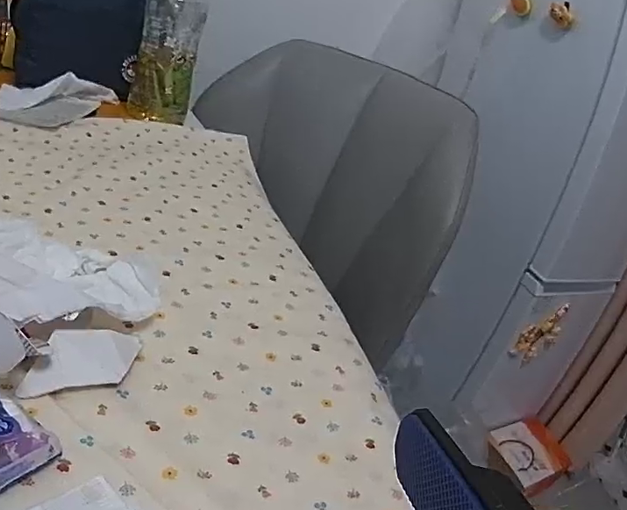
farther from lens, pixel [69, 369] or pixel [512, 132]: pixel [512, 132]
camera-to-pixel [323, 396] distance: 34 centimetres
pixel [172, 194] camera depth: 53 centimetres
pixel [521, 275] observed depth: 117 centimetres
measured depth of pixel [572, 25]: 101 centimetres
